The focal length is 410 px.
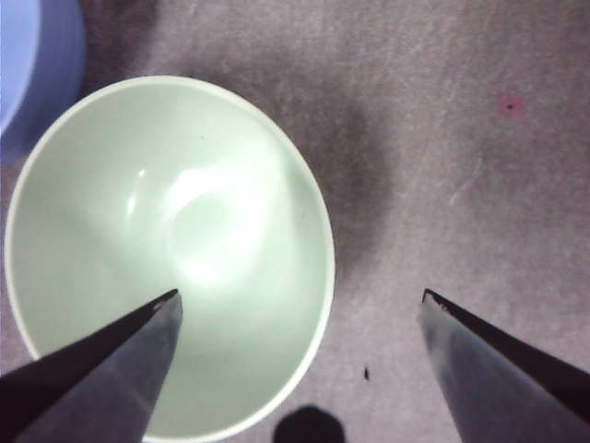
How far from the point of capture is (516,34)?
0.17 m

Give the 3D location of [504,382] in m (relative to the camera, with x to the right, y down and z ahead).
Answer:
(0.043, 0.035, 0.089)

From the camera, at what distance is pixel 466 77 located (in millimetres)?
179

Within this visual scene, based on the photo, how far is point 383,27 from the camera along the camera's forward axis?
0.19 metres

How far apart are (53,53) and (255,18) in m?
0.09

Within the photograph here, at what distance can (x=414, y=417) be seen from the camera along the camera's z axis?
0.623 ft

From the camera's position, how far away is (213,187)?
20.3cm

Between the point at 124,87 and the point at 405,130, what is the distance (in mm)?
117

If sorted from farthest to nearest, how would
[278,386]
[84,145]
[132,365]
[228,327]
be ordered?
[228,327] > [84,145] > [278,386] > [132,365]

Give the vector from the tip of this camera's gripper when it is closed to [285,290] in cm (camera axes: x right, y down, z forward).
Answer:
(-0.8, 0.6, 5.3)

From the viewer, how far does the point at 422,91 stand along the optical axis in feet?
0.60

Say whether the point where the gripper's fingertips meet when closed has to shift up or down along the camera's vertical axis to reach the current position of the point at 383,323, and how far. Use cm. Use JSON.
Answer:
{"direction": "down", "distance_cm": 2.2}

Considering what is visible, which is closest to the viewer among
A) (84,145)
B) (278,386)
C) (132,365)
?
(132,365)

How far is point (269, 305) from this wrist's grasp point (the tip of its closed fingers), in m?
0.06

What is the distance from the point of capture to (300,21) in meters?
0.20

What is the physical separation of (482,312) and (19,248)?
198mm

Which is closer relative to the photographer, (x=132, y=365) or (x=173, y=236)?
(x=132, y=365)

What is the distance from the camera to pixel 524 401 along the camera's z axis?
84 millimetres

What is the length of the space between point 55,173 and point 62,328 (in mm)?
67

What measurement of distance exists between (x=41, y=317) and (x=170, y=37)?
0.14 m

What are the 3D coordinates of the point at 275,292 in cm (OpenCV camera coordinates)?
(-1.3, 3.3, 19.2)

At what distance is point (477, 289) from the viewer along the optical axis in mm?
182

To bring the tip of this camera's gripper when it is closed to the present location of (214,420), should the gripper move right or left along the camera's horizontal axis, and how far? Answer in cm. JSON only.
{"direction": "left", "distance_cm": 3.4}

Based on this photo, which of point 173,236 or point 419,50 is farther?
point 173,236

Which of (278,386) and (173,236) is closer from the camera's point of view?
(278,386)

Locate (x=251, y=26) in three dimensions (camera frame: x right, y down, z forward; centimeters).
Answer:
(-2.5, -9.3, 20.0)

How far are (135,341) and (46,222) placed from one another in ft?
0.37
